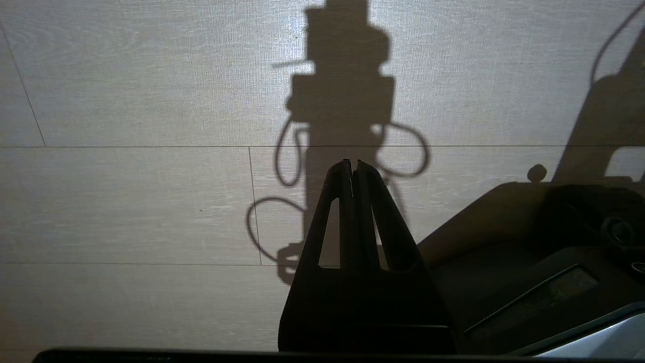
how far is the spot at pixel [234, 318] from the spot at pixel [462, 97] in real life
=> Approximately 502 mm
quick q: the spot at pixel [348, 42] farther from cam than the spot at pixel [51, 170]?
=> No
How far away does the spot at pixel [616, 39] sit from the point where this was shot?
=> Approximately 384 mm
